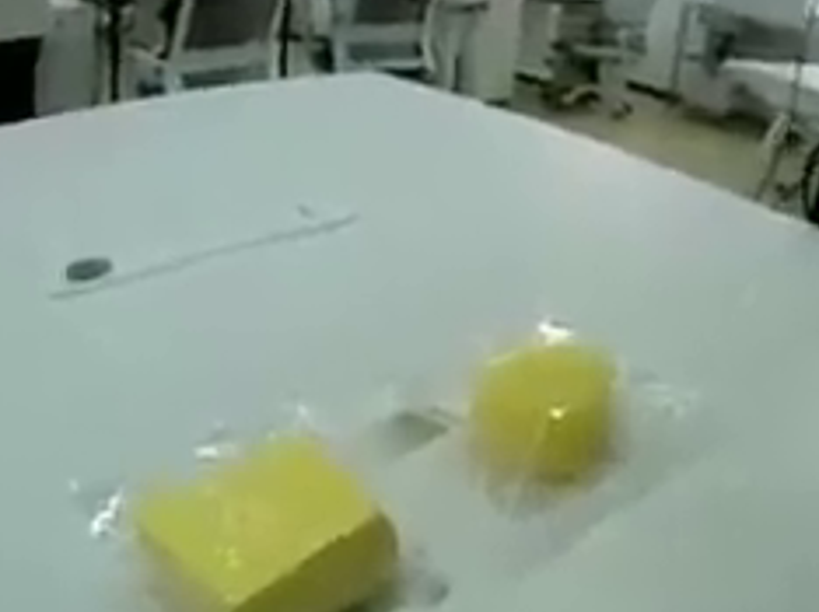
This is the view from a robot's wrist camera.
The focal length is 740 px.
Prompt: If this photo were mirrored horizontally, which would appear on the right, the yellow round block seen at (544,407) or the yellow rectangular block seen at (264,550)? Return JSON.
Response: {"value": "the yellow rectangular block"}

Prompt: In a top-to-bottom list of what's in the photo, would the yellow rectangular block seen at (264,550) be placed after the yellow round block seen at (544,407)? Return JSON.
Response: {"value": "yes"}

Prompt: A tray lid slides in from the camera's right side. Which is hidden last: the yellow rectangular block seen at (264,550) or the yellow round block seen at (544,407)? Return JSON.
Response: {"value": "the yellow rectangular block"}

